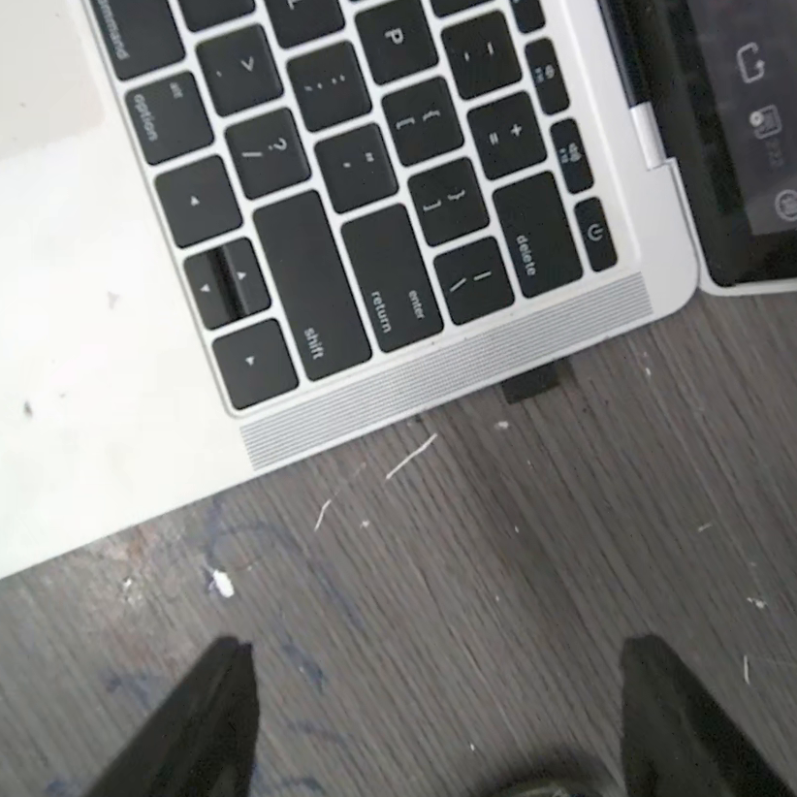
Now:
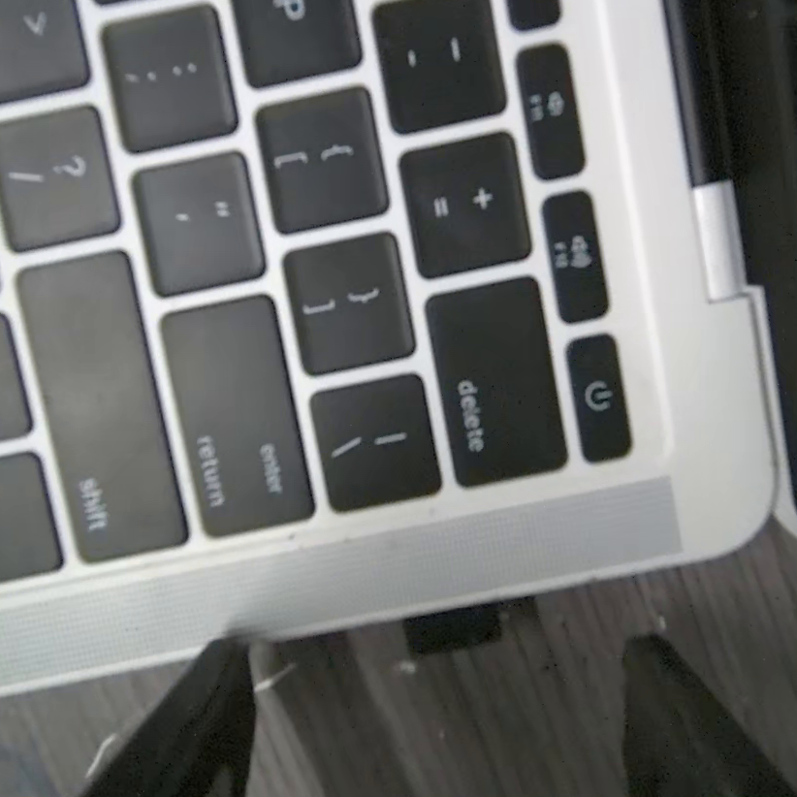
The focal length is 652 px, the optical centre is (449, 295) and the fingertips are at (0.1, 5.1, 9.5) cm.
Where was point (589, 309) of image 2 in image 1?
[583, 184]
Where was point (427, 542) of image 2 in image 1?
[511, 332]
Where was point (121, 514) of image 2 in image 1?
[331, 347]
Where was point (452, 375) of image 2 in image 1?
[512, 233]
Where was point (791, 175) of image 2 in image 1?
[682, 97]
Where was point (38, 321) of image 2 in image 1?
[268, 239]
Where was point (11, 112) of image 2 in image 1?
[238, 118]
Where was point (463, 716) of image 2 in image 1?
[540, 448]
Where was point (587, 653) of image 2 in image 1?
[607, 397]
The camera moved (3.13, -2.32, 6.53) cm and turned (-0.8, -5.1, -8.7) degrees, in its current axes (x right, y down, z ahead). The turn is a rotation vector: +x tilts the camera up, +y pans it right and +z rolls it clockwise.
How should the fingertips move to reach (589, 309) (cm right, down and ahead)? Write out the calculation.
In image 1: (583, 184)
Lens distortion: small, but non-square pixels can throw off triangulation
Depth ≈ 9.3 cm
Right of the camera = (x − centre x) × depth / focal length = (589 − 449) × 9.3 / 652 = 2.0 cm
Down from the camera = (y − centre y) × depth / focal length = (309 − 295) × 9.3 / 652 = 0.2 cm
Offset = (right, down, depth) − fingertips = (2.0, 0.2, 9.3) − (0.1, 5.1, 9.5) = (1.9, -4.9, -0.2) cm
Is that point where the fingertips would close? no
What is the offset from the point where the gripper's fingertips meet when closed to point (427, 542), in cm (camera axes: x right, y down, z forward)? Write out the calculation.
In image 1: (511, 332)
Lens distortion: small
With the camera's turn undone = (511, 332) rotated by (0.8, 5.1, 8.7) degrees = (564, 337)
Disparity in y = 337 − 542 = -205 px
Pixels from centre = 337 − 295 = 42 px
Depth = (focal length × move down − pixels from centre × move ahead) / disparity = (652 × (-2.32) − 42 × 6.53) / (-205) = (-1512.64 − 274.26) / (-205) = -1786.9 / (-205) = 8.7 cm
Right of the camera ≈ -0.3 cm
Down from the camera ≈ 3.1 cm
Offset = (right, down, depth) − fingertips = (-0.3, 3.1, 8.7) − (0.1, 5.1, 9.5) = (-0.4, -2.0, -0.8) cm
Is that point where the fingertips would close? no
